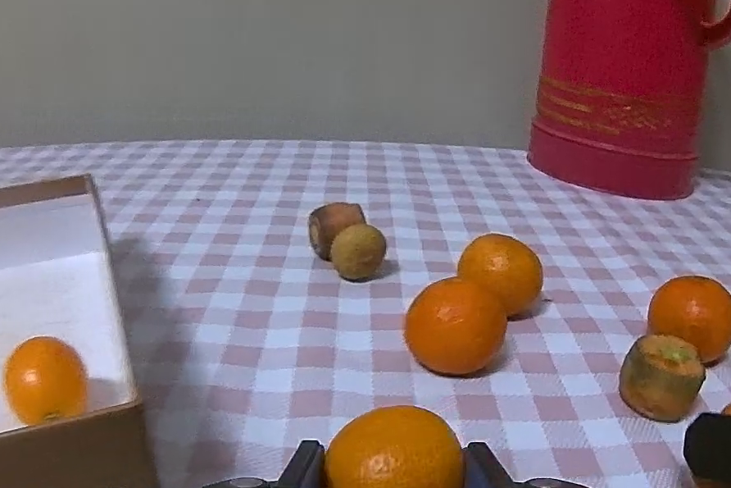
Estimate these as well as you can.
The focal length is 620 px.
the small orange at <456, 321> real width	0.036 m
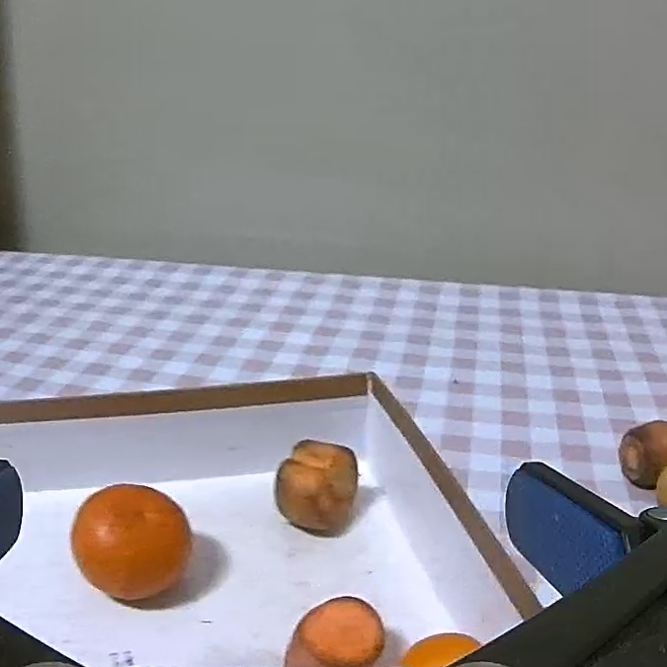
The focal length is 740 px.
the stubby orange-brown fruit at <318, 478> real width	0.031 m
